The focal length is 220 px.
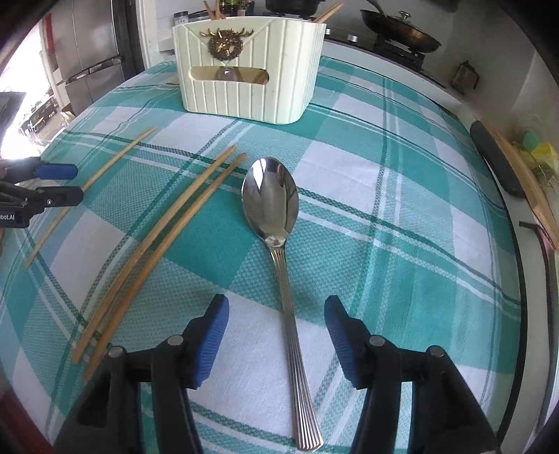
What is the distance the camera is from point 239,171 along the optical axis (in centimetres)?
17.8

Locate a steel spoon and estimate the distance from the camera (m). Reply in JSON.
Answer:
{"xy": [275, 223], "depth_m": 0.143}

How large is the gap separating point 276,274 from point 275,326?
0.110 ft

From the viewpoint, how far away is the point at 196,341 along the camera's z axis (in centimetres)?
7.6

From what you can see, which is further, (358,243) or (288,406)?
(358,243)

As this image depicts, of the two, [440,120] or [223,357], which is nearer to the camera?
[223,357]

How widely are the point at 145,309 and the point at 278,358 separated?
0.297ft

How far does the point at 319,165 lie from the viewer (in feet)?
0.620

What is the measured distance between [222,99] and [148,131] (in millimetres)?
101

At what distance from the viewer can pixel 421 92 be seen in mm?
376

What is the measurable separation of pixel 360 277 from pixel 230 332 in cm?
9.3

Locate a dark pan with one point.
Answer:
(401,33)

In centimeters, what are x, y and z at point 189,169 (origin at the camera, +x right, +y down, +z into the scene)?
(-7.8, -6.5, 17.6)

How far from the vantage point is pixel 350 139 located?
0.217m

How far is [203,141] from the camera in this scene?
0.197m

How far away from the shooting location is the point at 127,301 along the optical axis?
117mm

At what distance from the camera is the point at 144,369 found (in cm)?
6.1

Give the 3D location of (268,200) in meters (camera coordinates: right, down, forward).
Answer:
(-0.005, -0.028, 0.145)

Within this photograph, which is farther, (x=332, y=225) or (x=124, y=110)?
(x=124, y=110)
